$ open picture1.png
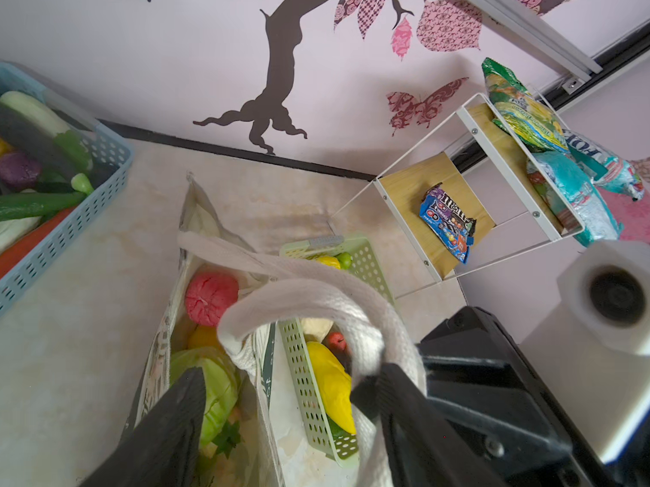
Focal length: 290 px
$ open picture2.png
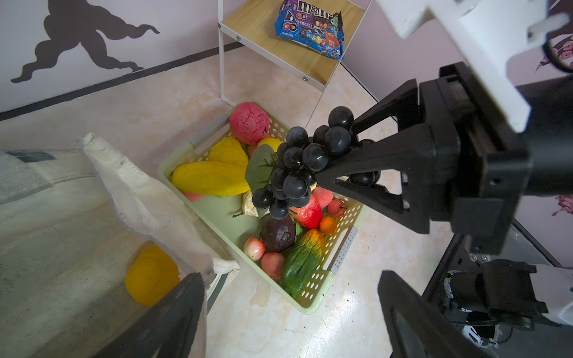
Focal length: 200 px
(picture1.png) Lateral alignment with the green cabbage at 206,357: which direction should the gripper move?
left
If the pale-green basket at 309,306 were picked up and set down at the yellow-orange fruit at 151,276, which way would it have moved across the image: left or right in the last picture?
left
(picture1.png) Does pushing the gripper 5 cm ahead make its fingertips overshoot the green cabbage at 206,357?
no
